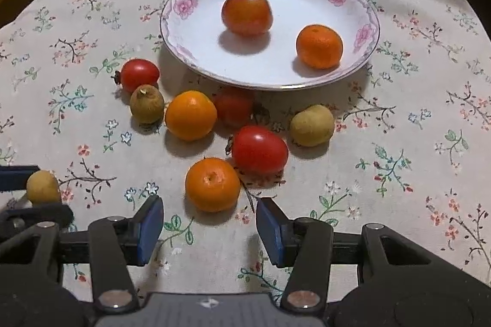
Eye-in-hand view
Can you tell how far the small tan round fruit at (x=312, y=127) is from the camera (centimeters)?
19.2 centimeters.
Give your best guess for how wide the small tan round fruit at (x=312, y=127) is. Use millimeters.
29 millimeters.
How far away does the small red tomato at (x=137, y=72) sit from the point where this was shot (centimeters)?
23.3 centimeters.
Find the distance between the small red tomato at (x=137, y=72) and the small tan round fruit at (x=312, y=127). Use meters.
0.131 meters.
